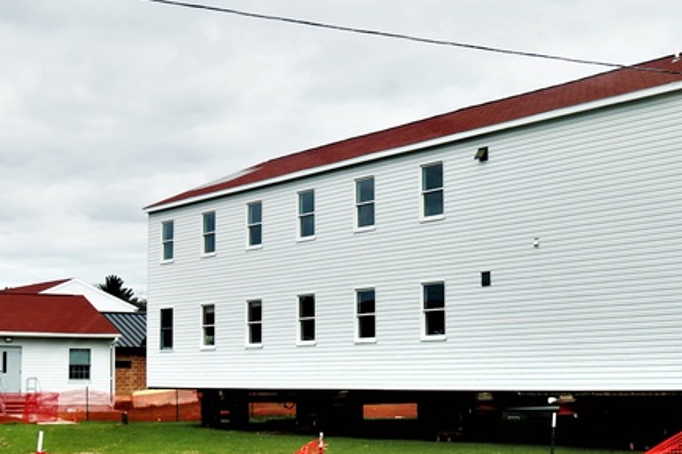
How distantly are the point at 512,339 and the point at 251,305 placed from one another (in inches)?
453

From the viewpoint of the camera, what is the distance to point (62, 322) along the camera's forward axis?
5466cm

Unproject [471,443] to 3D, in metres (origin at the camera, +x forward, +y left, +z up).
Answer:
(30.75, -3.05, -5.05)

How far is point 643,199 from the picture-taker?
84.1ft

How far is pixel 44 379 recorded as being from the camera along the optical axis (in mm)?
53968

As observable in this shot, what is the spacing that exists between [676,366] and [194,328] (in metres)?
19.6

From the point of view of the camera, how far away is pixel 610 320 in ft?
86.0

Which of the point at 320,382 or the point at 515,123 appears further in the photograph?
the point at 320,382

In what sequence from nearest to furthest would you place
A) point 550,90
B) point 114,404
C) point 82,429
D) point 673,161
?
point 673,161 < point 550,90 < point 82,429 < point 114,404

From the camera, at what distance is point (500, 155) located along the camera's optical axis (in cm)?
2922

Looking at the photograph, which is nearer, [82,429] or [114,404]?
[82,429]

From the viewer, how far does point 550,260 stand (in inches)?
1089

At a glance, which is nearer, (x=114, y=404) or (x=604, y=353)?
(x=604, y=353)

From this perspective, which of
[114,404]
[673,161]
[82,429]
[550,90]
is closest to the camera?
[673,161]

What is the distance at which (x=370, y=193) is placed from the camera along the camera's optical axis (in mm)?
33729

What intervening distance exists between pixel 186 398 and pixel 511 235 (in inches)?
1274

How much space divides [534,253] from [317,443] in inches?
524

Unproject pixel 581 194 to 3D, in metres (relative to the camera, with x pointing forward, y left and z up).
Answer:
(27.03, -4.97, 0.67)

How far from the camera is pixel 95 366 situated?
55101 mm

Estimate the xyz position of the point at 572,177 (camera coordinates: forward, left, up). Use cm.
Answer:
(2728, -482, 103)

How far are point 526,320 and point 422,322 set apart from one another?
3.78 meters

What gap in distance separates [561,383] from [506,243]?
343cm

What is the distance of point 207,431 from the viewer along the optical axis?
1558 inches
